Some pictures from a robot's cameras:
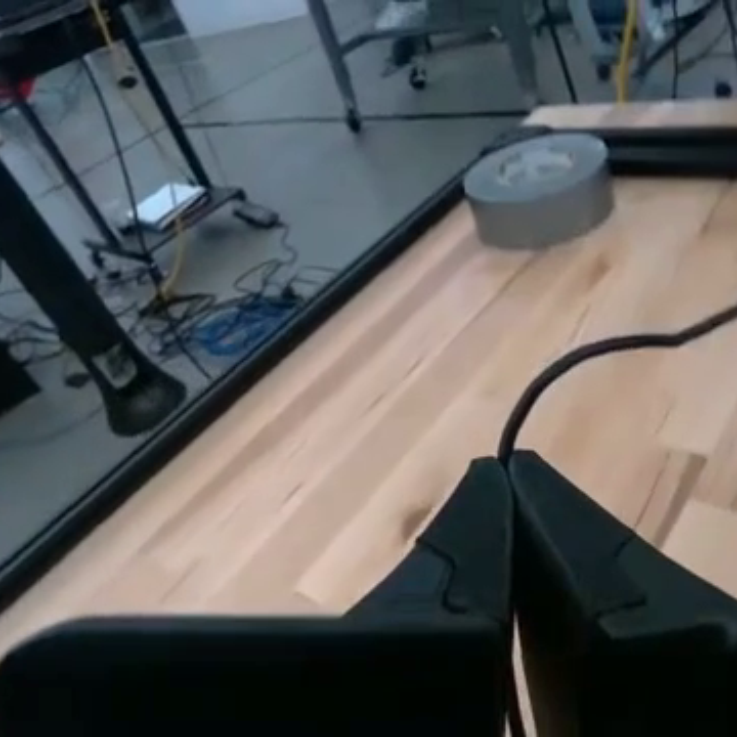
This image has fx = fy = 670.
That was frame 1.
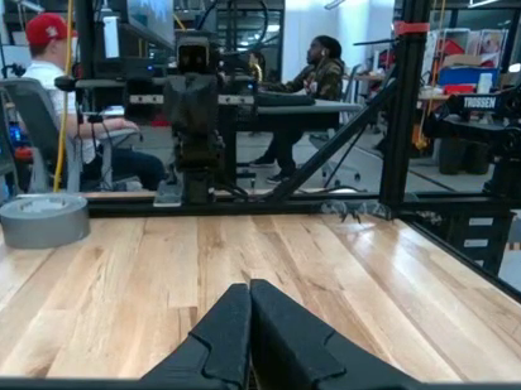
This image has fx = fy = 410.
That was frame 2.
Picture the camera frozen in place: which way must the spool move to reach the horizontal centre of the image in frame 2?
Right.
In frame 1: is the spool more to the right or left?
Right.
